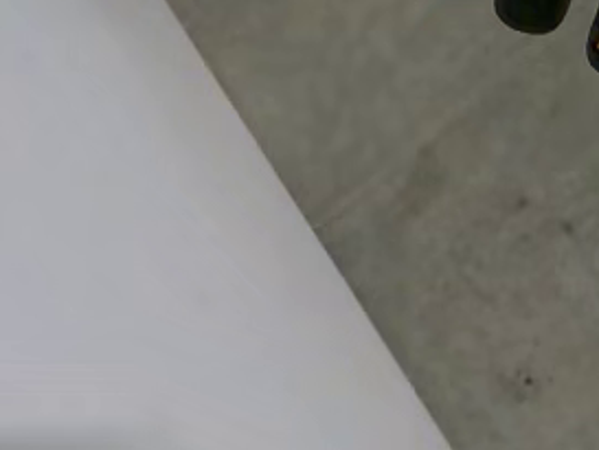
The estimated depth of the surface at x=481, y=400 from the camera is 0.66 m.
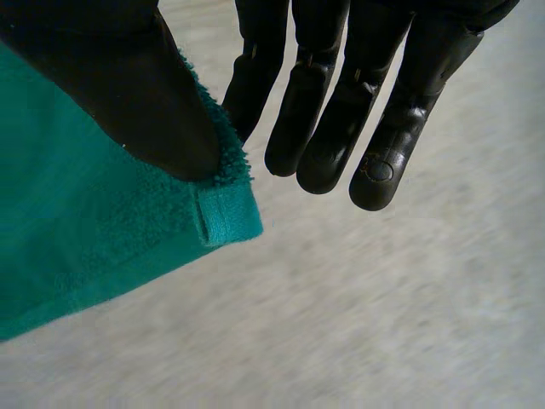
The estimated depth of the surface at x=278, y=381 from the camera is 0.56 m.
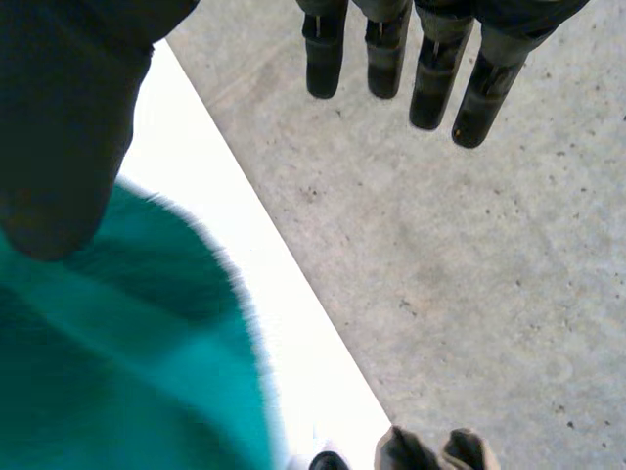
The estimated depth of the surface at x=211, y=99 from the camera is 0.60 m.
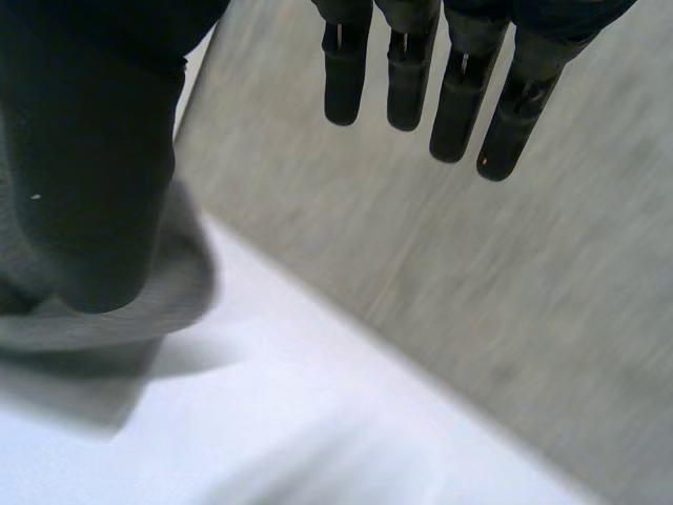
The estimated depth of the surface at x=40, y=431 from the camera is 0.26 m.
